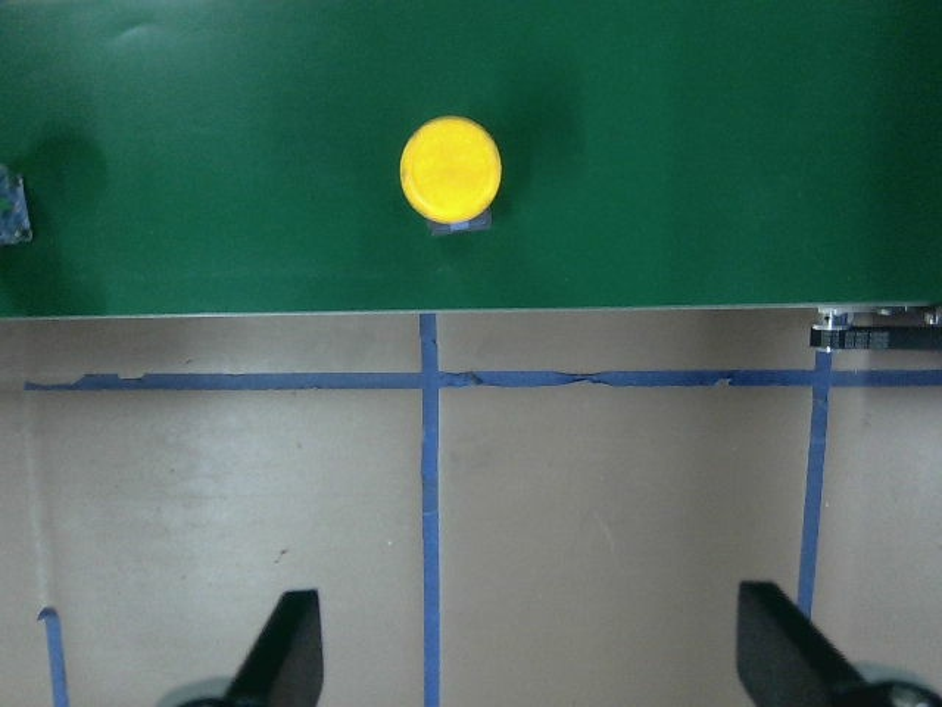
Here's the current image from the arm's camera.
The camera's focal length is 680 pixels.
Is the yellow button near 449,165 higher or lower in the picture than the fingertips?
higher

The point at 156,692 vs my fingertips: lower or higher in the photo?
lower

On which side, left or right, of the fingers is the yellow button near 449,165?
left

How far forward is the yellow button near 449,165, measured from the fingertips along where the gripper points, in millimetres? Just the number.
150

